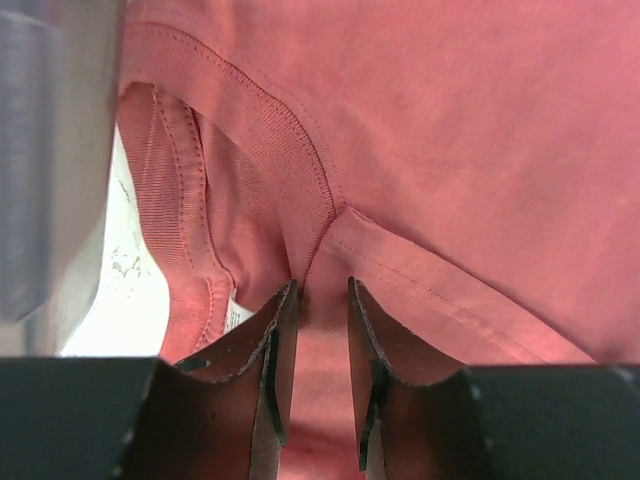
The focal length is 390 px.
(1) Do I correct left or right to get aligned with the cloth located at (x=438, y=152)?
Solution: Right.
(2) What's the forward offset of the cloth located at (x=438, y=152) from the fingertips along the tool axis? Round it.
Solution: 4 centimetres.
